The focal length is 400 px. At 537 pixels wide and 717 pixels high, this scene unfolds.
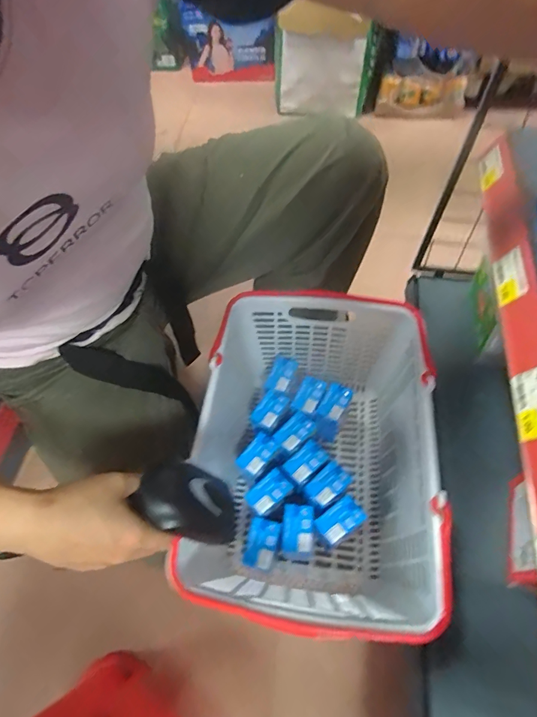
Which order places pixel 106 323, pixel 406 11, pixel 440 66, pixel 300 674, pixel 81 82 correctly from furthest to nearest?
pixel 440 66
pixel 300 674
pixel 106 323
pixel 406 11
pixel 81 82

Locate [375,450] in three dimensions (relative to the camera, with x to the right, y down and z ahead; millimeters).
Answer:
(192, 167, 723)

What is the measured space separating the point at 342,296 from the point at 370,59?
3.394 feet

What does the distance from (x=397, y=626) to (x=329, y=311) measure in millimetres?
419

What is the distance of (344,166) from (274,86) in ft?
3.85

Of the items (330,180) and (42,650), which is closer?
(330,180)

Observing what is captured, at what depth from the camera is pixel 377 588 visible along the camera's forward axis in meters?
0.62

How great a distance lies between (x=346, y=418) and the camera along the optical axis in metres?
0.77

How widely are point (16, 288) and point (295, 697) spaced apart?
66.3 cm

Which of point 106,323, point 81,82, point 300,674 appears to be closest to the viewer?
point 81,82

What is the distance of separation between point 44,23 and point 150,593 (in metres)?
0.83

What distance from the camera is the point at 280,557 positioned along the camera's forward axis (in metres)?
0.63

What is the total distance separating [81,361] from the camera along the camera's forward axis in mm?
457

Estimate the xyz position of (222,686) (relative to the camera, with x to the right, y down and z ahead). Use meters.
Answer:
(-0.069, 0.486, 0.592)

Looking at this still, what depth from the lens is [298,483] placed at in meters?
0.60

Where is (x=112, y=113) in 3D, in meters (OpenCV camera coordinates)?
(-0.091, -0.142, 0.225)

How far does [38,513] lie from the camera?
29.9 cm

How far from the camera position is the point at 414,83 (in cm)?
120.4

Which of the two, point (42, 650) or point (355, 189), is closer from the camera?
point (355, 189)

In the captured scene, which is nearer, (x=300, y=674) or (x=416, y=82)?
(x=300, y=674)

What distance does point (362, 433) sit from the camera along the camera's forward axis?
74.2cm

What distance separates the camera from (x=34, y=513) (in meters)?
0.30

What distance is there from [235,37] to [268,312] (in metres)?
1.29
